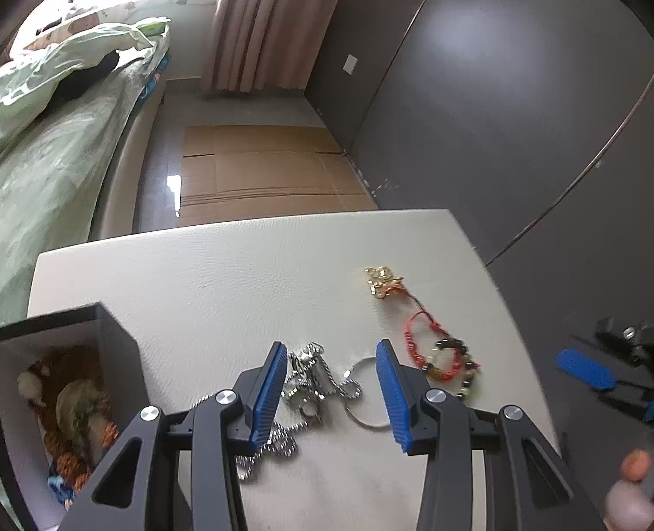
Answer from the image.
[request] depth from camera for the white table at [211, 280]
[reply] 17.2 cm
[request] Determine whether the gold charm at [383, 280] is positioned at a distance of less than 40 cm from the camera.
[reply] Yes
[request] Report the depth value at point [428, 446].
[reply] 6.1 cm
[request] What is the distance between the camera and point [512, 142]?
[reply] 47.0 cm
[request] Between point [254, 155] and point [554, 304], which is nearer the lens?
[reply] Point [554, 304]
